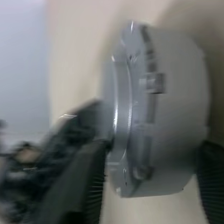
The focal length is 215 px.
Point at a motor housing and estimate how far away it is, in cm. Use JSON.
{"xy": [175, 100], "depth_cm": 7.8}
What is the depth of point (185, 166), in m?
0.09
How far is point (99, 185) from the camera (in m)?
0.08
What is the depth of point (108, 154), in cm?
10.6
